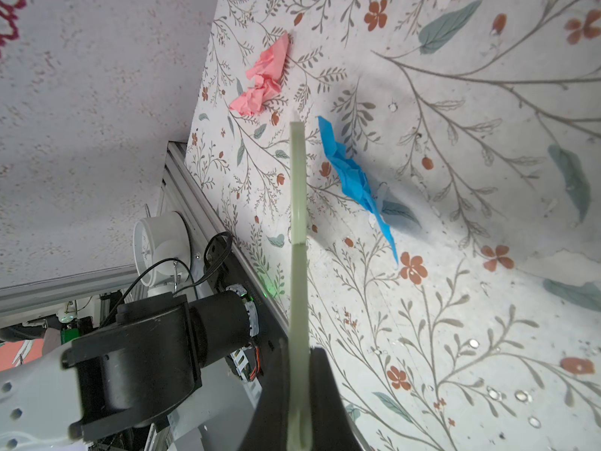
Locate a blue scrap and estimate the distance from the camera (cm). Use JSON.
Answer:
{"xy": [352, 179], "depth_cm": 18.5}

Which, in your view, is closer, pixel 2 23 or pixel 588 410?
pixel 588 410

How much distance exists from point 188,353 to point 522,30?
29.4 cm

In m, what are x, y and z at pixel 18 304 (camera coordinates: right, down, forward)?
(-0.481, 0.126, 0.435)

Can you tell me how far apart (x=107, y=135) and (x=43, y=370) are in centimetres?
32.9

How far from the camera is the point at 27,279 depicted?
0.446 m

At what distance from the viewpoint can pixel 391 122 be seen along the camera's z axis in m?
0.171

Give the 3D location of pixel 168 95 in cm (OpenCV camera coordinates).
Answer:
(-21.1, -19.6, 40.1)

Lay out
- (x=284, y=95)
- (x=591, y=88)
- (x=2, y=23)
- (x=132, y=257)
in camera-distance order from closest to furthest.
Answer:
(x=591, y=88)
(x=284, y=95)
(x=2, y=23)
(x=132, y=257)

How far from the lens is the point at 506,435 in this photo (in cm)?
14.2

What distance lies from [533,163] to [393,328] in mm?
124

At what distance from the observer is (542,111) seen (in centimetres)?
12.0

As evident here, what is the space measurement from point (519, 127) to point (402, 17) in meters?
0.097

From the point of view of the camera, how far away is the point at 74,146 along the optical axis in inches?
14.57

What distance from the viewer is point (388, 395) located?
0.626 feet

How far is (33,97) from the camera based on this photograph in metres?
0.313

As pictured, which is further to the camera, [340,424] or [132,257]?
[132,257]

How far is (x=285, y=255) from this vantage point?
0.843 feet
